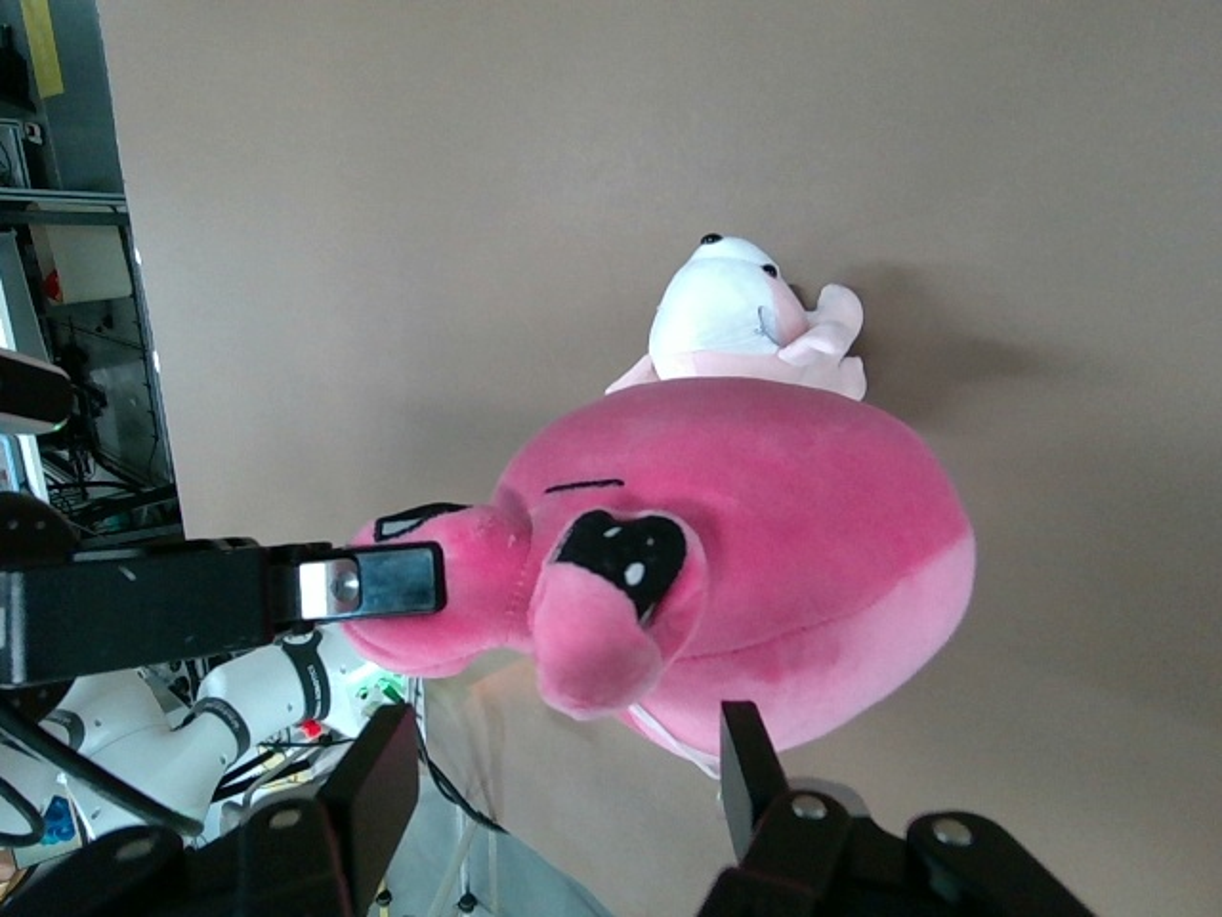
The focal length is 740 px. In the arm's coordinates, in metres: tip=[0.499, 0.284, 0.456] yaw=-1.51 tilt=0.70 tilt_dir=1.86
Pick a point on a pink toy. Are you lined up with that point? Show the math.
Pink toy: pixel (701, 543)
Spot straight below the gripper: (645, 674)
Error right in the picture ~ -0.003 m
Error up in the picture ~ 0.025 m
Picture right, in the arm's axes = (cos(yaw), sin(yaw)) = (cos(-1.51), sin(-1.51)) = (0.061, -0.998)
Picture up, in the arm's axes = (-sin(yaw), cos(yaw)) = (0.998, 0.061)
Move = error right * picture right + error up * picture up = -0.003 * (0.061, -0.998) + 0.025 * (0.998, 0.061) = (0.025, 0.005) m
Goal = tip + move = (0.499, 0.284) + (0.025, 0.005) = (0.524, 0.289) m
Length of the move = sqrt(0.025**2 + 0.005**2) = 0.025 m
Lined up (within 0.02 m)? 0.025 >= 0.02, so no
